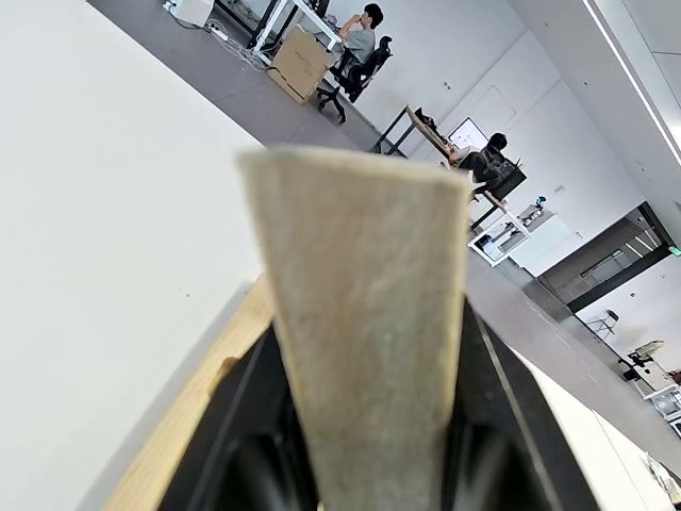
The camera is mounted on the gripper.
At what distance from the camera does the spot at <329, 464> appear (mm)? No need to be exact. 61 mm
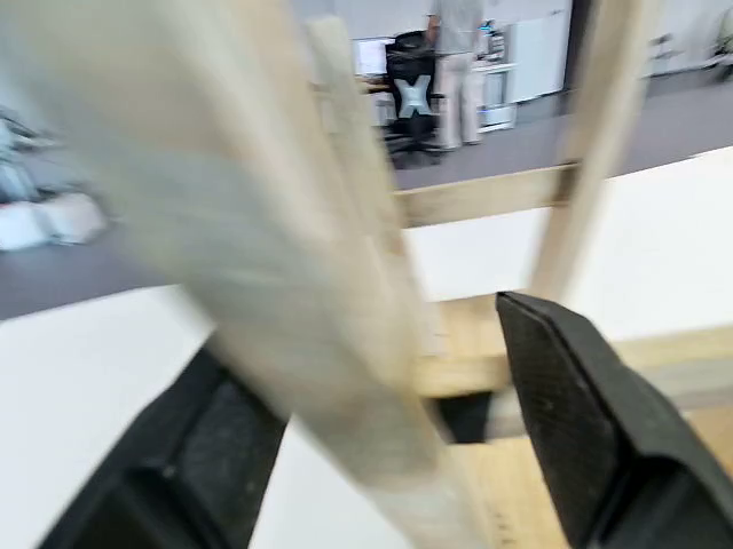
At what distance from the camera does the spot at <367, 461> appear (mm)? No need to be exact. 82 mm
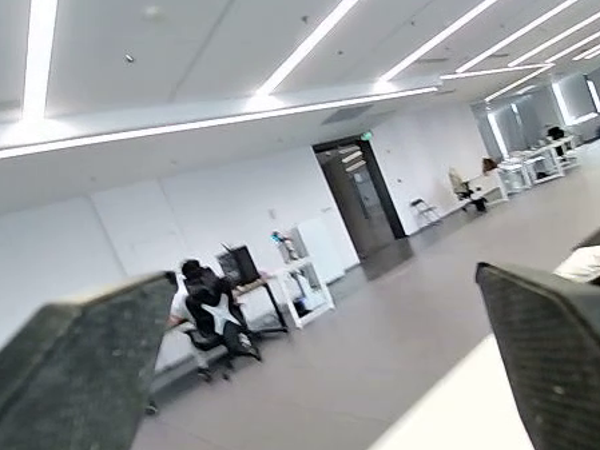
At what distance from the camera does the spot at <525, 275> appear (mm)? No need to be exact. 76 mm
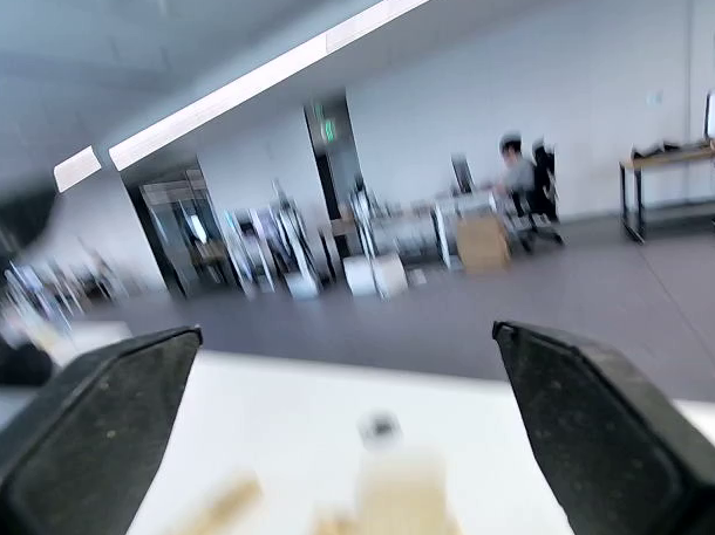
At what distance from the camera does the spot at <77, 382> appear (mm)? No need to be exact. 60 mm
